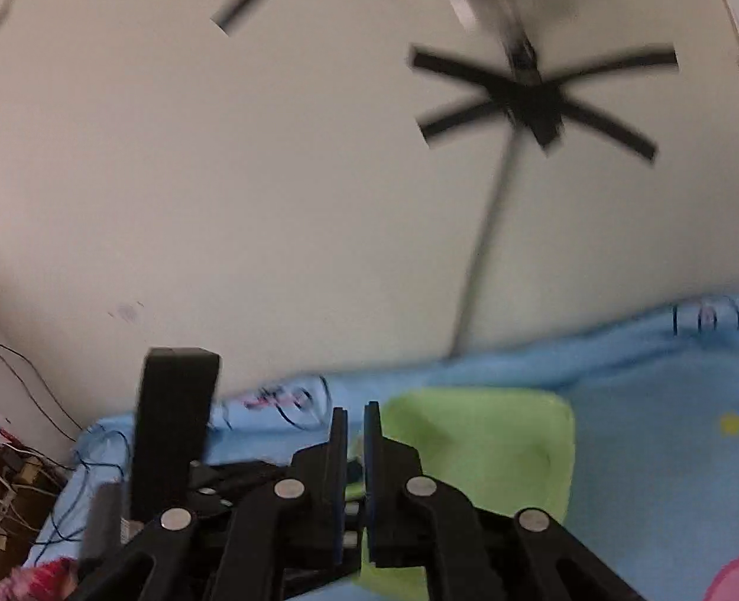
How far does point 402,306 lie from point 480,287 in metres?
0.074

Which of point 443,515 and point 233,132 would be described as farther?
point 233,132

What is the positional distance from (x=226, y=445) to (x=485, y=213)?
41.9 centimetres

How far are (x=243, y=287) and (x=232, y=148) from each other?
5.58 inches

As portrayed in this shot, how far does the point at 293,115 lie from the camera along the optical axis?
0.252 metres

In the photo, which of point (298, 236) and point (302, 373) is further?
point (302, 373)

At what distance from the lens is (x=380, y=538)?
0.209ft

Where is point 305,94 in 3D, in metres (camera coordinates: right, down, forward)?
(-0.047, -0.158, 0.242)

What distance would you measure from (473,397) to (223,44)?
0.356 metres

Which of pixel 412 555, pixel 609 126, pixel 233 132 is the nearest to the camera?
pixel 412 555

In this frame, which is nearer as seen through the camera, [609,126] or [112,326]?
[609,126]

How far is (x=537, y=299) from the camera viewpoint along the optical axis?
30.2 centimetres

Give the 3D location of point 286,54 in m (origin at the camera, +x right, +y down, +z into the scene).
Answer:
(-0.060, -0.188, 0.225)

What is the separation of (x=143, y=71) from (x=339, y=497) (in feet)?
1.194

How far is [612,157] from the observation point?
221 mm

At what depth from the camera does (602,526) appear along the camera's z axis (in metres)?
0.179

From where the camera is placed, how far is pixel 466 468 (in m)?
0.277

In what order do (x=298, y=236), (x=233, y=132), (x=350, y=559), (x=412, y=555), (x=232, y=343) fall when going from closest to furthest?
(x=412, y=555), (x=350, y=559), (x=233, y=132), (x=298, y=236), (x=232, y=343)

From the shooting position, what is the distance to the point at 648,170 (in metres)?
0.216

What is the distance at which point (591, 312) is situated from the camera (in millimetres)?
296

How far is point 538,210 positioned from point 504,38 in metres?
0.136

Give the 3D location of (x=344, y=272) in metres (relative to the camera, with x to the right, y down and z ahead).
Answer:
(-0.022, -0.025, 0.325)

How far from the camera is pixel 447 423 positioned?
30.6cm
